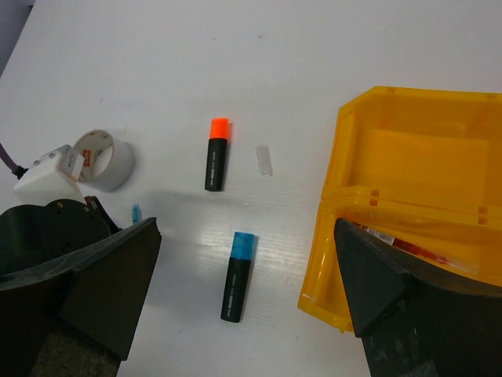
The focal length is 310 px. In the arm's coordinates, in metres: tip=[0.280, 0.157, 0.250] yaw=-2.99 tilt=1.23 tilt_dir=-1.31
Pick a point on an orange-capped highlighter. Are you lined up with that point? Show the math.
Orange-capped highlighter: at (220, 125)
Where the gripper would land if lowered straight down: (309, 264)
Offset right in the picture ≈ -0.117 m
Offset up in the picture ≈ 0.194 m
Picture right, in the arm's axes = (cos(yaw), sin(yaw)) = (cos(-2.99), sin(-2.99)) = (-0.989, -0.151)
Picture up, in the arm's axes = (-sin(yaw), cos(yaw)) = (0.151, -0.989)
Move = offset right × picture right + offset up × picture up = -0.117 × (-0.989, -0.151) + 0.194 × (0.151, -0.989) = (0.145, -0.174) m
Goal = tip + move = (0.280, 0.157) + (0.145, -0.174) = (0.425, -0.017) m
Length of the move = √(0.145² + (-0.174)²) = 0.226 m
Lined up (within 0.02 m)? 0.226 ≥ 0.02, so no
